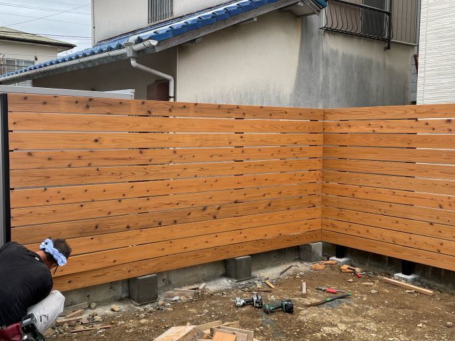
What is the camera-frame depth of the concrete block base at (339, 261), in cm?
777.3
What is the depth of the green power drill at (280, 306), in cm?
569.9
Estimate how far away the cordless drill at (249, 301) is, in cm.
582.4
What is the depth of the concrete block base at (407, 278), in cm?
683.2
